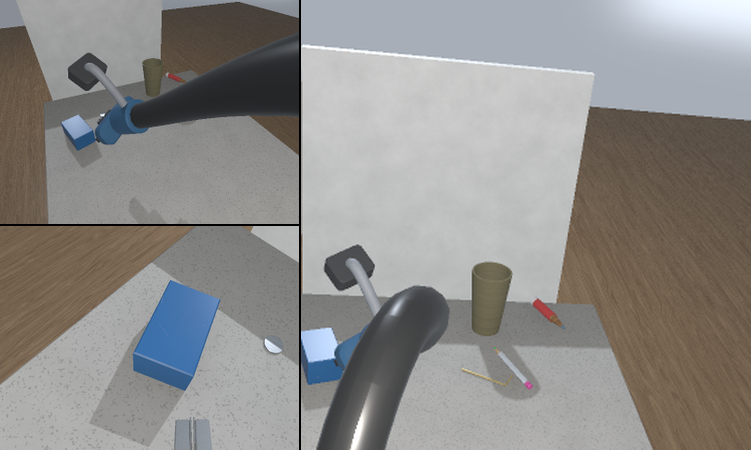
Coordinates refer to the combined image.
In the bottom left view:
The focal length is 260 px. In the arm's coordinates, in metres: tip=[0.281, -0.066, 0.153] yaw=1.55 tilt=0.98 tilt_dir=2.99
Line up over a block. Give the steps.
Block: pixel (175, 335)
Spot straight below the gripper: (169, 448)
Gap right in the picture ≈ -0.001 m
Gap up in the picture ≈ 0.081 m
Picture right, in the arm's axes = (cos(yaw), sin(yaw)) = (cos(1.55), sin(1.55)) = (0.021, 1.000)
Picture up, in the arm's axes = (-sin(yaw), cos(yaw)) = (-1.000, 0.021)
Move = gap right × picture right + gap up × picture up = -0.001 × (0.021, 1.000) + 0.081 × (-1.000, 0.021) = (-0.081, 0.001) m
Target = tip + move = (0.281, -0.066) + (-0.081, 0.001) = (0.200, -0.065) m
Length of the move = √((-0.081)² + 0.001²) = 0.081 m
Lined up already (within 0.02 m)? 0.081 ≥ 0.02, so no
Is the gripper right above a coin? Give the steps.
Coin: pixel (273, 344)
Spot straight below the gripper: (169, 448)
Gap right in the picture ≈ 0.106 m
Gap up in the picture ≈ 0.099 m
Picture right, in the arm's axes = (cos(yaw), sin(yaw)) = (cos(1.55), sin(1.55)) = (0.021, 1.000)
Picture up, in the arm's axes = (-sin(yaw), cos(yaw)) = (-1.000, 0.021)
Move = gap right × picture right + gap up × picture up = 0.106 × (0.021, 1.000) + 0.099 × (-1.000, 0.021) = (-0.097, 0.108) m
Target = tip + move = (0.281, -0.066) + (-0.097, 0.108) = (0.184, 0.042) m
Length of the move = √((-0.097)² + 0.108²) = 0.145 m
Lined up (within 0.02 m)? 0.145 ≥ 0.02, so no
